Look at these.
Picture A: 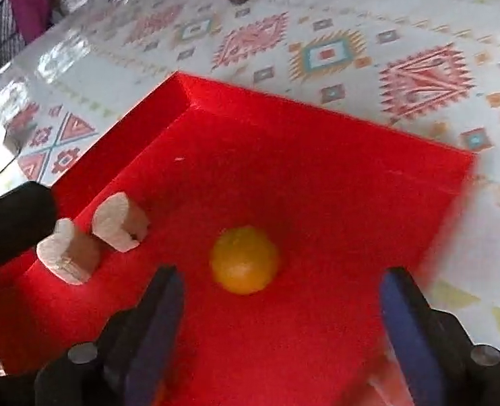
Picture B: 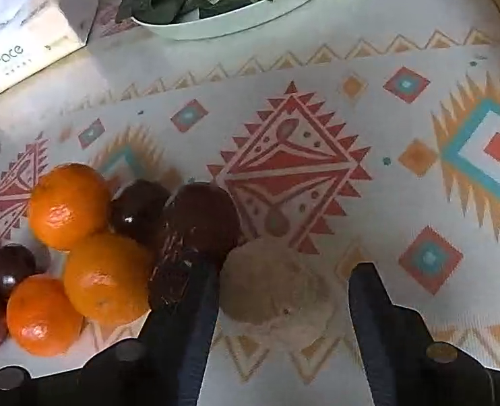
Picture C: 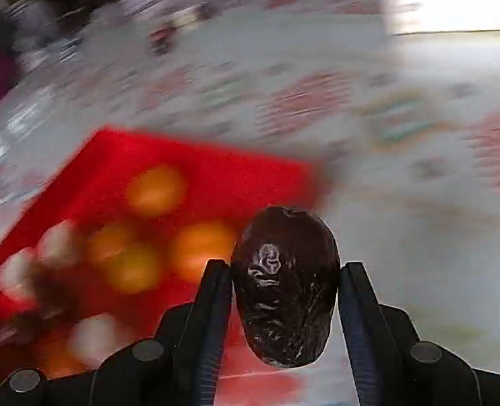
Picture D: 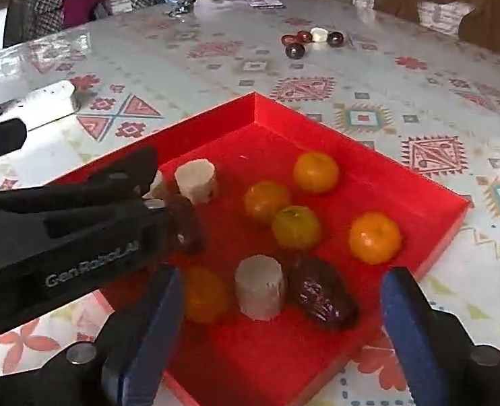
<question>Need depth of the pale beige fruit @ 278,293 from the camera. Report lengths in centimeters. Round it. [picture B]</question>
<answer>11 centimetres</answer>
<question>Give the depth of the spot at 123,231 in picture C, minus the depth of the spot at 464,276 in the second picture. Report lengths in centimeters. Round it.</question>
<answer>16 centimetres</answer>
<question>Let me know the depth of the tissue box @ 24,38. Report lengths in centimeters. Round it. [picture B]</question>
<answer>30 centimetres</answer>
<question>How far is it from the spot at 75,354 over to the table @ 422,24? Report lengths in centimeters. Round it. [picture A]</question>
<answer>37 centimetres</answer>
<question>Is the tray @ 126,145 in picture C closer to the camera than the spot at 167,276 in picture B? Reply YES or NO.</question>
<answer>NO</answer>
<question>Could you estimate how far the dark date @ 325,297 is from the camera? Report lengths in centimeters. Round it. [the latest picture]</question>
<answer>23 centimetres</answer>
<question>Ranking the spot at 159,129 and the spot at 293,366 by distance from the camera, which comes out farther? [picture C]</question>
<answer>the spot at 159,129</answer>
